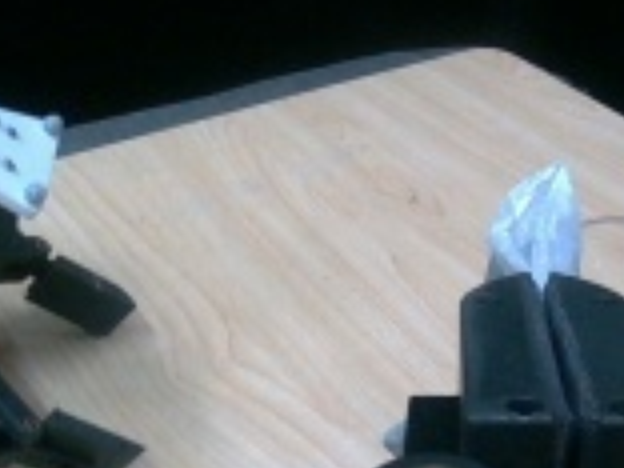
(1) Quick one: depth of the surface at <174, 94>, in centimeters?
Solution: 148.6cm
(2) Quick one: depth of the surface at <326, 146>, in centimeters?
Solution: 55.8cm
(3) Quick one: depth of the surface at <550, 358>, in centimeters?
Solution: 9.1cm
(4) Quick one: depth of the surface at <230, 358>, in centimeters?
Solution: 40.0cm
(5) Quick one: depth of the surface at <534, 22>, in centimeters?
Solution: 150.3cm
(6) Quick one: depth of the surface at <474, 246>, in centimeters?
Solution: 47.5cm
